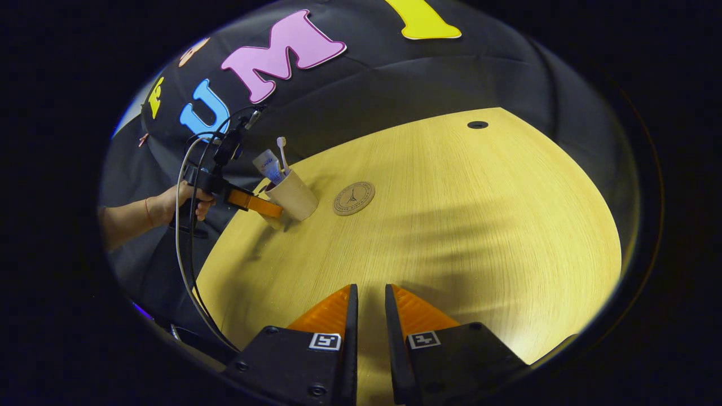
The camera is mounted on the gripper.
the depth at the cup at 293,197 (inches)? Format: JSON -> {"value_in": 13.8}
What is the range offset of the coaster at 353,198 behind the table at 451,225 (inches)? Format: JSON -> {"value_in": 5.5}
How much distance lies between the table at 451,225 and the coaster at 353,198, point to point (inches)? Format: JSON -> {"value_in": 7.7}
